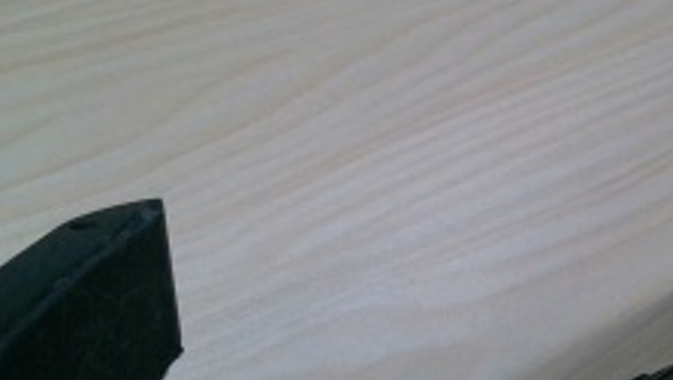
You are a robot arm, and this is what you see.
<question>Which sits in front relative to the camera, the spot at column 242, row 336 or the spot at column 505, row 128?</question>
<answer>spot at column 242, row 336</answer>
<question>Give the range difference of the spot at column 378, row 64 relative to the spot at column 541, row 224. In cm, please.</question>
<answer>4.2</answer>
<question>Along the viewing direction, how far away is the spot at column 671, row 116, in cm?</question>
<answer>24.6</answer>
<question>Tell me the distance from the viewpoint to the spot at column 656, row 10. In cm, please.</question>
<answer>28.3</answer>
<question>Looking at this photo, what's the depth of the spot at column 620, row 67, in cm?</question>
<answer>26.1</answer>
